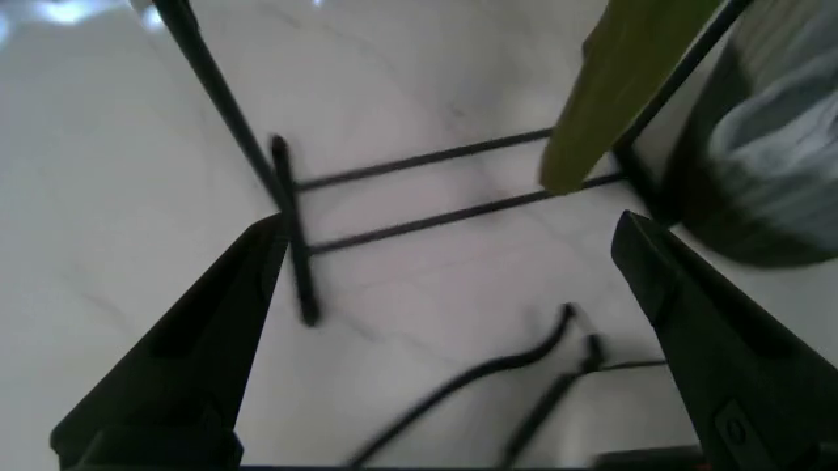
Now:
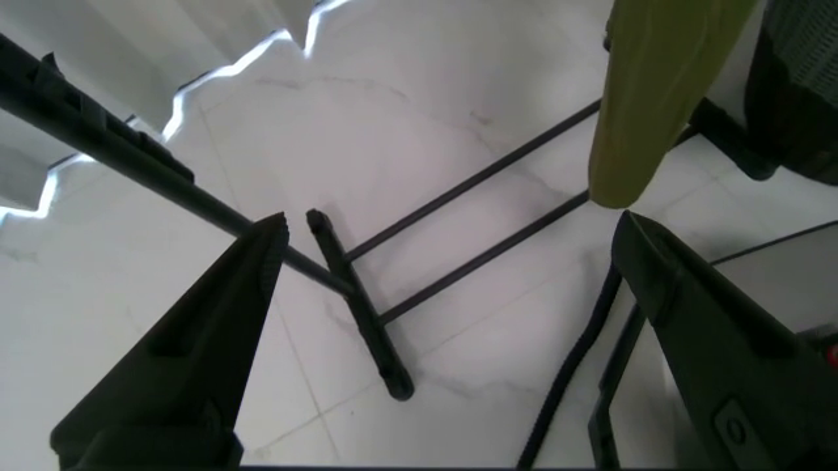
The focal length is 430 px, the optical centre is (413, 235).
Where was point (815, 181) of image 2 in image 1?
[698, 242]
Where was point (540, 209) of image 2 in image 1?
[481, 199]
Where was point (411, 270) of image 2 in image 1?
[353, 217]
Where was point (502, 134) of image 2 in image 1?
[468, 127]
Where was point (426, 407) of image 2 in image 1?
[330, 338]
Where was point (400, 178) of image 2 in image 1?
[367, 135]
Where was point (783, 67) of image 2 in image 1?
[699, 139]
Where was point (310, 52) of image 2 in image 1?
[321, 1]
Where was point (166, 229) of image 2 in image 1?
[120, 110]
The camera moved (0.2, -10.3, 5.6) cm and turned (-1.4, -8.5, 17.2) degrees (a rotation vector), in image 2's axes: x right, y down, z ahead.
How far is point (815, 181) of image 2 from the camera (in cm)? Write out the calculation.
Match in image 1: (698, 242)
Lens distortion: small
Corrected for the turn = (698, 242) rotated by (1.4, 8.5, -17.2) degrees = (786, 127)
Shift in y = 127 - 181 = -54 px
Pixels from centre = 127 - 235 = -108 px
Depth = (focal length × move down - pixels from centre × move ahead) / shift = (430 × (-10.3) - (-108) × 5.6) / (-54) = (-4429 - (-604.8)) / (-54) = -3824.2 / (-54) = 70.8 cm
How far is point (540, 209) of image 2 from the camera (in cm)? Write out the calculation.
Match in image 1: (481, 199)
Lens distortion: small
Corrected for the turn = (481, 199) rotated by (1.4, 8.5, -17.2) degrees = (532, 158)
Shift in y = 158 - 209 = -51 px
Pixels from centre = 158 - 235 = -77 px
Depth = (focal length × move down - pixels from centre × move ahead) / shift = (430 × (-10.3) - (-77) × 5.6) / (-51) = (-4429 - (-431.2)) / (-51) = -3997.8 / (-51) = 78.4 cm
